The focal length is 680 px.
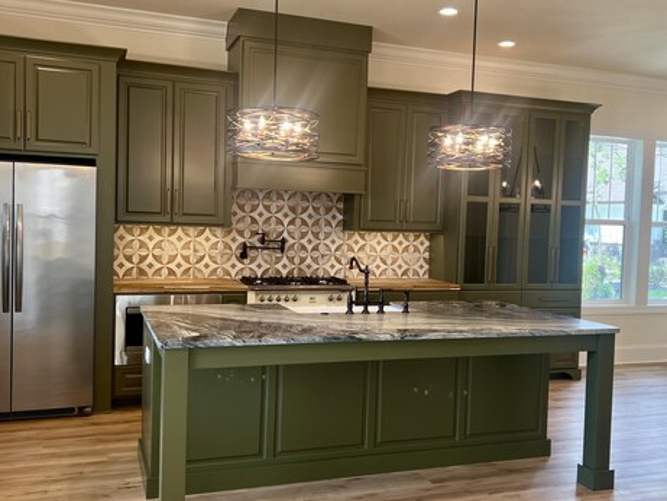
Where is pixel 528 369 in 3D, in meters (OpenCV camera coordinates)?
(1.12, 0.69, 3.85)

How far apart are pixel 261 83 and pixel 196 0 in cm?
72

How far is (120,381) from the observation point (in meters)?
4.86

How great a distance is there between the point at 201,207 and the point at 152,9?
1527 millimetres

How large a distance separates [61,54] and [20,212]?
42.8 inches

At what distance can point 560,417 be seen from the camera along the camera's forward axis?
480 centimetres

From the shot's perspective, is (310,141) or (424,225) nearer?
(310,141)

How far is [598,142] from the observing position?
6815 mm

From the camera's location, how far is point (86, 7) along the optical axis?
5.11m

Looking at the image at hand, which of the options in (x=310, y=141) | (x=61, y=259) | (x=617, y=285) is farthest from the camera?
(x=617, y=285)

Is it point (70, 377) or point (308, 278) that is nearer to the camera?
point (70, 377)

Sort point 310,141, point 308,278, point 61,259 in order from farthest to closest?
point 308,278 → point 61,259 → point 310,141

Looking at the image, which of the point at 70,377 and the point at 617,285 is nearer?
the point at 70,377

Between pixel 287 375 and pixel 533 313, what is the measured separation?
4.83 ft

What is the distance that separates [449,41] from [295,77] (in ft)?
4.71

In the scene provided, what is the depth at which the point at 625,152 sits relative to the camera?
697 cm

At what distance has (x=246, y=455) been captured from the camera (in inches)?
133

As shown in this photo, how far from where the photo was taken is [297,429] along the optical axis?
11.3 feet

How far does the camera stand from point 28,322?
4.51 meters

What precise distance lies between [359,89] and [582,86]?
2.60 meters

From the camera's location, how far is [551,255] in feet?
19.9

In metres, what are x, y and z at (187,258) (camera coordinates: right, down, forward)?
(-1.18, 0.06, 5.51)

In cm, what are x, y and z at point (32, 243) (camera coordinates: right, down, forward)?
(-196, -4, 449)
